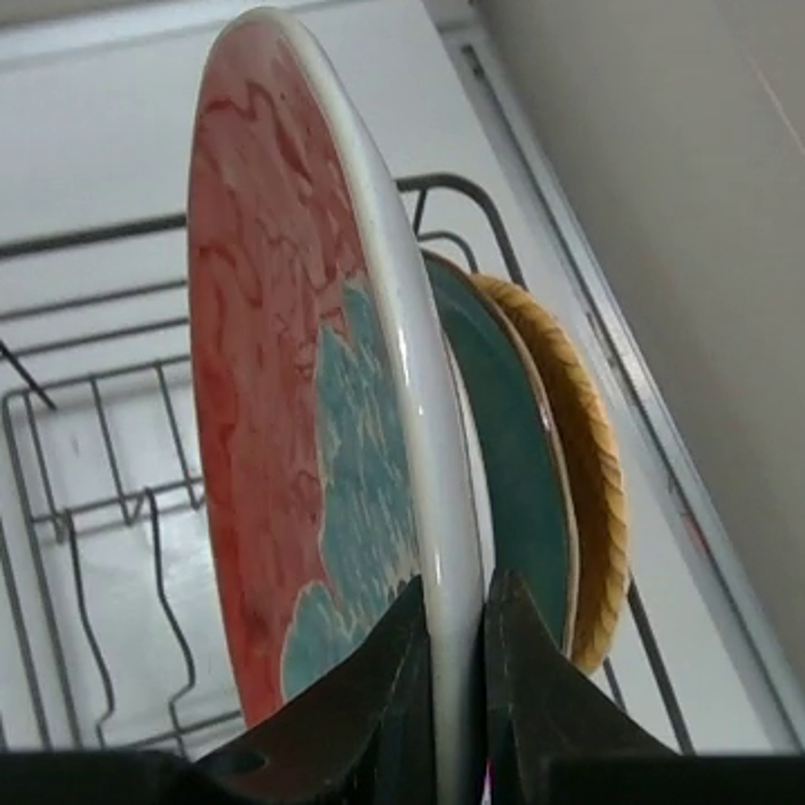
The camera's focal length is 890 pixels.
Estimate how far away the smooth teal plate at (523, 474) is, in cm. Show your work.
Actual span ≈ 2.2 cm
Edges: (483, 456), (555, 439)
Span in pixels = √((555 − 483)² + (456 − 439)²) = 74 px
Depth = focal length × actual span / span in pixels = 890 × 2.2 / 74 = 26.5 cm
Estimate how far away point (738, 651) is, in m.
0.502
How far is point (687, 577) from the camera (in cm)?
49.4
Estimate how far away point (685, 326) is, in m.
0.518
